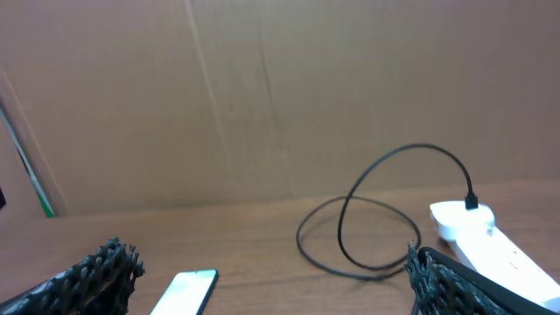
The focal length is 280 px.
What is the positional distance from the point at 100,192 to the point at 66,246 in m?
0.194

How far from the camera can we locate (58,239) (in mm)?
735

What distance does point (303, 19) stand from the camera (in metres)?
0.539

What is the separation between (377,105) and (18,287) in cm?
78.6

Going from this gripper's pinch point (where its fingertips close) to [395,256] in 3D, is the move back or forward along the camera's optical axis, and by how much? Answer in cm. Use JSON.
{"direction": "forward", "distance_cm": 31.0}

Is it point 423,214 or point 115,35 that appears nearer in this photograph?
point 423,214

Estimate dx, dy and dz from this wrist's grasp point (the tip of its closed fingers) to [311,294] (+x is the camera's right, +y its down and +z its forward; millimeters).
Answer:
(44, 147, 277)

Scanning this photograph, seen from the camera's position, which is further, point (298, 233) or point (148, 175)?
point (148, 175)

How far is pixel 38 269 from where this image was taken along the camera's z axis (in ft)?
1.969

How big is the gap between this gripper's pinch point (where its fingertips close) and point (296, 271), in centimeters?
35.5

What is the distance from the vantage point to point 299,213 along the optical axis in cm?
58.8

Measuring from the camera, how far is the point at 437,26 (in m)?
0.489

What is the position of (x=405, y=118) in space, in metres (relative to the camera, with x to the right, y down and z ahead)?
(0.249, -0.074, 0.552)

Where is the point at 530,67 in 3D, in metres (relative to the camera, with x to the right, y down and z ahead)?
(0.427, -0.150, 0.475)

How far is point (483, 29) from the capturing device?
18.65 inches

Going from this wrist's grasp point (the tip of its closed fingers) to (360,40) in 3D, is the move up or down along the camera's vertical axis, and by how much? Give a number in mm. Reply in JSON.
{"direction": "up", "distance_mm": 250}

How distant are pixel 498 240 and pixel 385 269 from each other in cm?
14.4

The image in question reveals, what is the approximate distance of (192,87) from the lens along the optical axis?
64.6 cm

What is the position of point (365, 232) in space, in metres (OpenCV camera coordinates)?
(0.148, 0.128, 0.478)

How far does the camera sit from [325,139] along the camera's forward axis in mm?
606

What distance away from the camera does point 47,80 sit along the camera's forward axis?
755 mm

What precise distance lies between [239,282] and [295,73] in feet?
1.312

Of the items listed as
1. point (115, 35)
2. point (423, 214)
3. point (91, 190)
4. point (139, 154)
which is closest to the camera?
point (423, 214)

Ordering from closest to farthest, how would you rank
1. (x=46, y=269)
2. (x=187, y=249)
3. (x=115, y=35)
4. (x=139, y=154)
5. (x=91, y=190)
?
(x=187, y=249) → (x=46, y=269) → (x=115, y=35) → (x=139, y=154) → (x=91, y=190)

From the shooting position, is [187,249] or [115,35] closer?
[187,249]

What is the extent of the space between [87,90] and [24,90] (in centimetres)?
22.9

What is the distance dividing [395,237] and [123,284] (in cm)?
43.7
